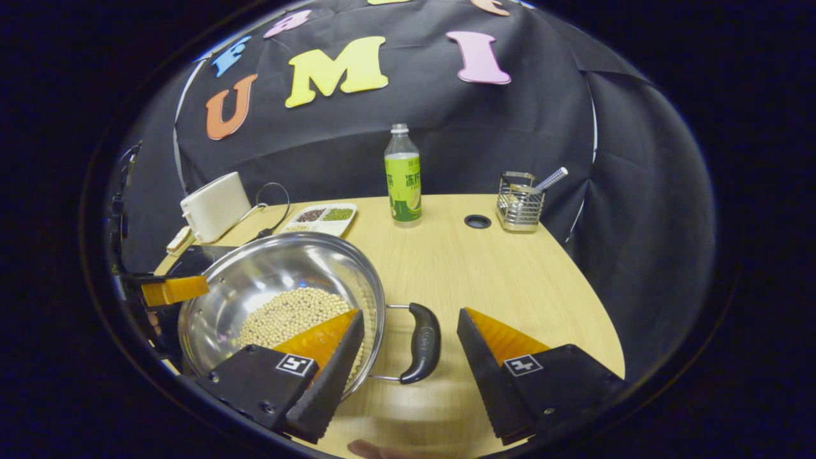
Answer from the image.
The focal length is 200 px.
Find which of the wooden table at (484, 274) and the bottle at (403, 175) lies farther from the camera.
bottle
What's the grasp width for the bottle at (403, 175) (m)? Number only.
0.060
